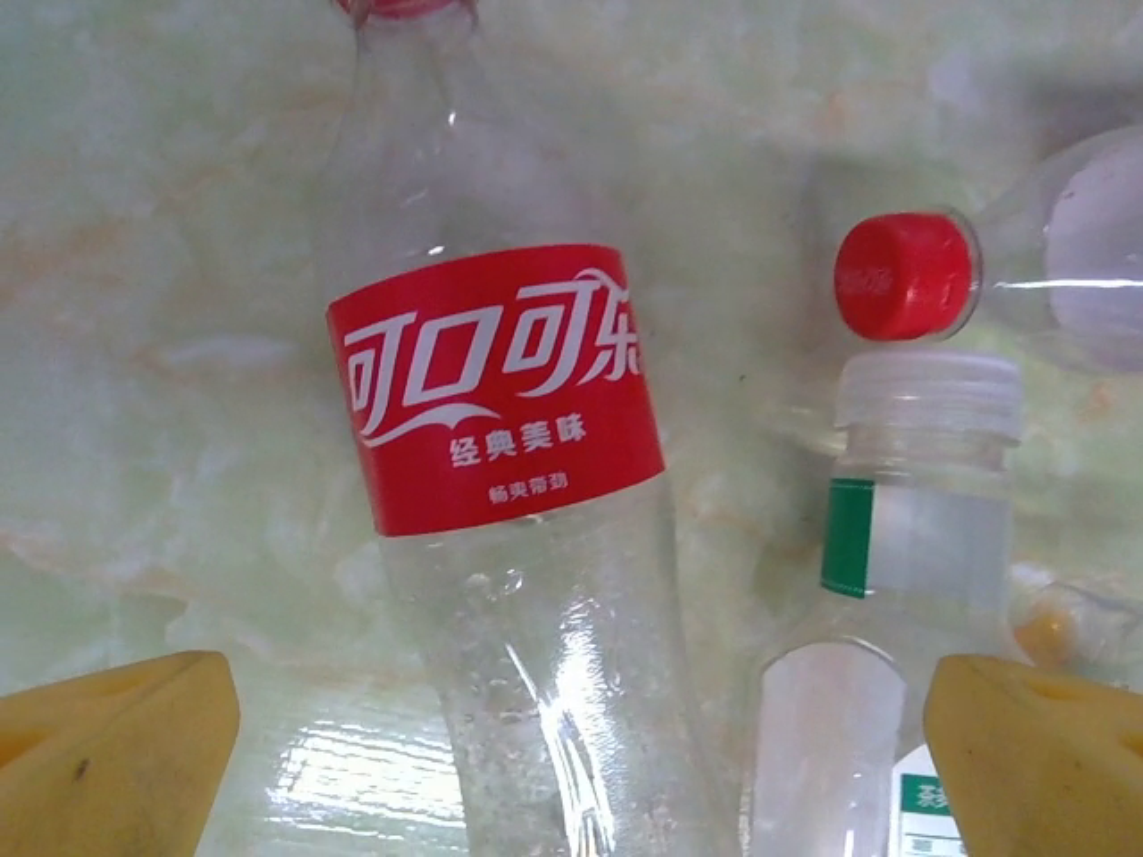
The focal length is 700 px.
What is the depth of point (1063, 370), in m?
0.212
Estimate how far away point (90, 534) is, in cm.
16.3
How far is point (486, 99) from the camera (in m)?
0.181
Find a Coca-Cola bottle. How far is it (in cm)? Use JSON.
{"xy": [483, 325], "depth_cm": 12.0}
